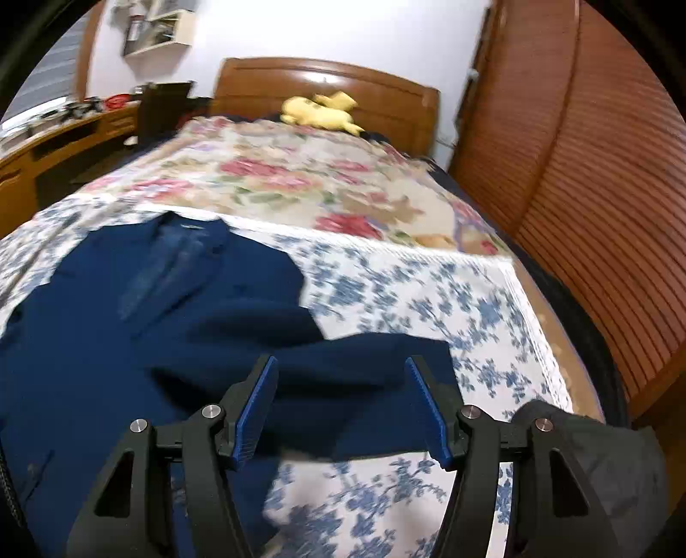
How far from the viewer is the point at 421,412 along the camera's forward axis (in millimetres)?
90

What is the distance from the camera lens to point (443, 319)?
343 mm

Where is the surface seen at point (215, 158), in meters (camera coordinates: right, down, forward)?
(-0.435, -0.468, 0.775)

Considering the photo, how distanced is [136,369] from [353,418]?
0.711ft

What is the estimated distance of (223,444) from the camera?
0.064m

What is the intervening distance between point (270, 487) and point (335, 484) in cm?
5.2

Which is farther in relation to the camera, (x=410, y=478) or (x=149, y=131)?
(x=149, y=131)

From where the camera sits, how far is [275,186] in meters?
0.634

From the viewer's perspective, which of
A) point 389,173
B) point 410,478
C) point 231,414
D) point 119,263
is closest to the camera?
point 231,414

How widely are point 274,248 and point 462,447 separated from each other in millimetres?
369

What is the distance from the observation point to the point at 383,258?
434 millimetres

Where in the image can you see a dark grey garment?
[600,451]

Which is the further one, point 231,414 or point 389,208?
point 389,208

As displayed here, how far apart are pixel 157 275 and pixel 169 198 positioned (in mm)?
319

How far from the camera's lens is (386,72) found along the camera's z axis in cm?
118.2

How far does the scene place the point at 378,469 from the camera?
19.5 centimetres

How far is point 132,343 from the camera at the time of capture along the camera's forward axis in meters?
0.223

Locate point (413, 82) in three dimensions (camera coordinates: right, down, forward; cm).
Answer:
(41.3, -123.7, 119.0)
